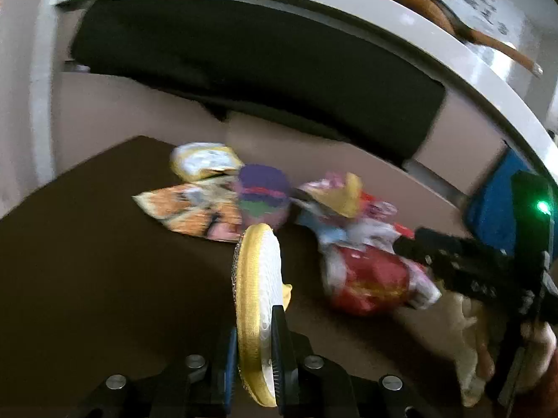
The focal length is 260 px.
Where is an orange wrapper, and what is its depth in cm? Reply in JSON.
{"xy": [189, 210], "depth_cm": 25.4}
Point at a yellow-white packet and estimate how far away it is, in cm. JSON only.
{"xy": [204, 160], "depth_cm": 34.7}
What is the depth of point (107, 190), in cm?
27.5
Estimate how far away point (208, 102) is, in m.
0.35
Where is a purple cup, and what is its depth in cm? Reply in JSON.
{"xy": [262, 198], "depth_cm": 27.8}
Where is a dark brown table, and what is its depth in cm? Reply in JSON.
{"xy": [63, 276], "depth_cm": 17.9}
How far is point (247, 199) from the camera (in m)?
0.27
